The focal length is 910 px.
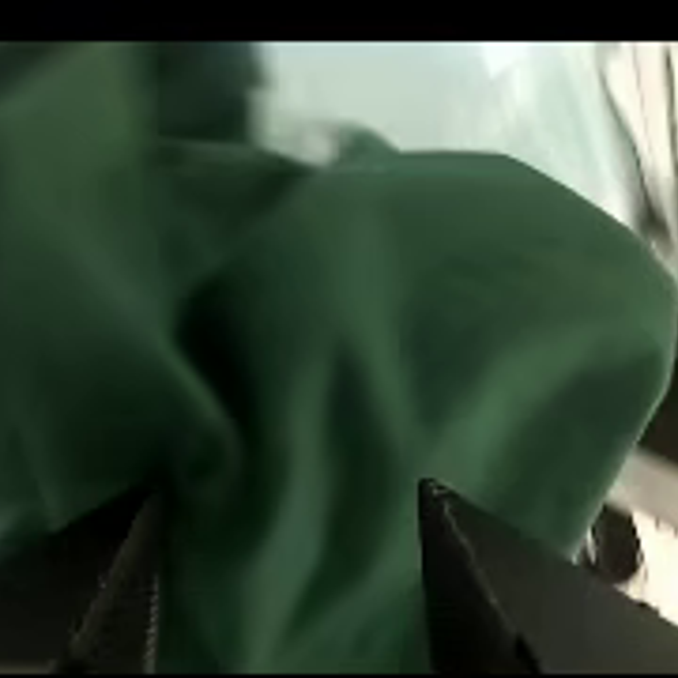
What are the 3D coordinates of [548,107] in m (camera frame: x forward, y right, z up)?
(0.487, 0.110, 0.123)

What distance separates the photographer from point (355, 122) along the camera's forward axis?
352 mm

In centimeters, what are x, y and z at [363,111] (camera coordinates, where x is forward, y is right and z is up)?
(35.6, 0.9, 8.9)

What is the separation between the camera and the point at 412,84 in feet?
1.256

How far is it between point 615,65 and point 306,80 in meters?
0.282

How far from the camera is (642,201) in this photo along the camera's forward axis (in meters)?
0.618

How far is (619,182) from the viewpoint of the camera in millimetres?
581

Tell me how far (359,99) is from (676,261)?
1.252 feet

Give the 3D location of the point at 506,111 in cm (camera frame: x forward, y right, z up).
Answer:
(45.1, 8.2, 11.2)

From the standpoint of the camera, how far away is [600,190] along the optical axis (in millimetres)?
559

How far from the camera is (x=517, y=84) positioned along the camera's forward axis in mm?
457

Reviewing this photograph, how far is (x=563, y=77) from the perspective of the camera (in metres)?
0.496

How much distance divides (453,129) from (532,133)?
8.0cm

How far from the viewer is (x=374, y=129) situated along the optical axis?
0.364 meters

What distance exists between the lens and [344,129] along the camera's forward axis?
1.134 ft
